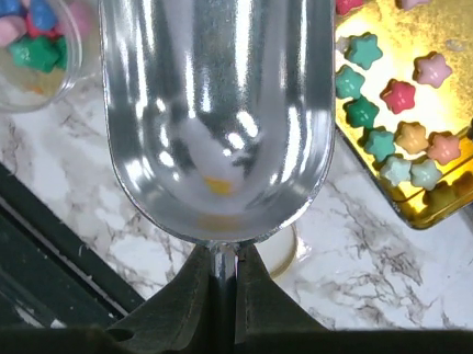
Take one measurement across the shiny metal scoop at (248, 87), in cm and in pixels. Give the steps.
Actual size ≈ 6.0 cm
Endpoints: (105, 87), (333, 87)
Apparent size = 333 - 105 = 228 px
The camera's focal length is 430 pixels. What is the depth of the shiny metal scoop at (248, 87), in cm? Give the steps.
Distance from the camera = focal length · actual size / apparent size = 430 · 6.0 / 228 = 11.3 cm
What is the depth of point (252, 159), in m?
0.112
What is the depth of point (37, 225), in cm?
37.2
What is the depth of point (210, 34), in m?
0.105
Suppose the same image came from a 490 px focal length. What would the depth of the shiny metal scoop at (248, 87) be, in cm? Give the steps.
Distance from the camera = focal length · actual size / apparent size = 490 · 6.0 / 228 = 12.9 cm
